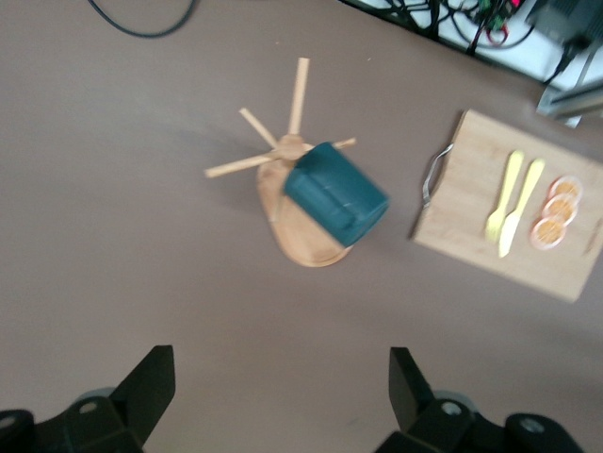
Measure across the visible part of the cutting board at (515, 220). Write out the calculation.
True size ≈ 24.1 cm
Opposite edges: (494, 271), (548, 143)
Size in pixels = sqrt((548 - 494)^2 + (271 - 143)^2) = 139 px
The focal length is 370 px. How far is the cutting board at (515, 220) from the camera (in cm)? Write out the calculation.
Distance = focal length * true size / size in pixels = 370 * 24.1 / 139 = 64.2 cm
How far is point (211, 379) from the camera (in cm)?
66.1
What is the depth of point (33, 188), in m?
0.605
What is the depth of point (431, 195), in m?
0.632
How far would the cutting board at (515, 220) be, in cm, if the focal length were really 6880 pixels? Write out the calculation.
Distance = focal length * true size / size in pixels = 6880 * 24.1 / 139 = 1192.9 cm
